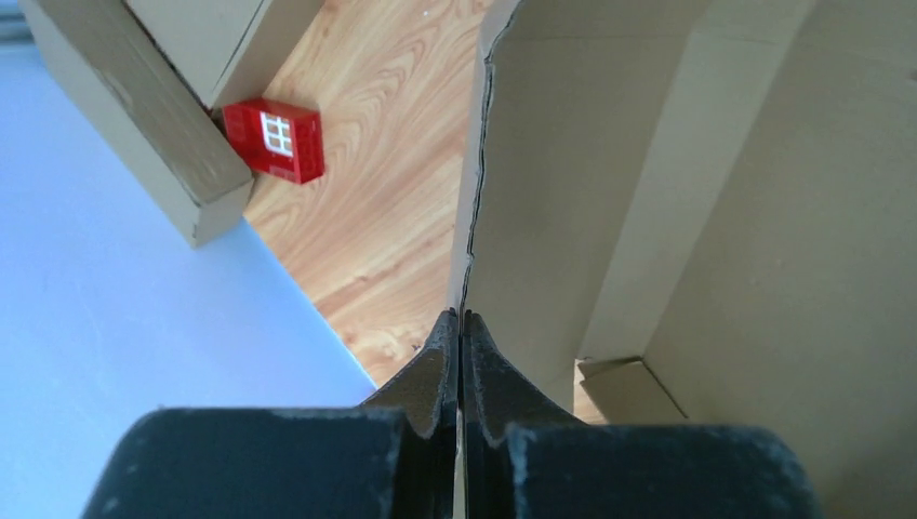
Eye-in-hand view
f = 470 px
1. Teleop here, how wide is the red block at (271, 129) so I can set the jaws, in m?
0.071 meters
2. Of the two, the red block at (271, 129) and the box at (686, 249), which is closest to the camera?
the box
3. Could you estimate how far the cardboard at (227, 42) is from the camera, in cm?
37.3 centimeters
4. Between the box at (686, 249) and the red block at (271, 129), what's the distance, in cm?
37.6 centimeters
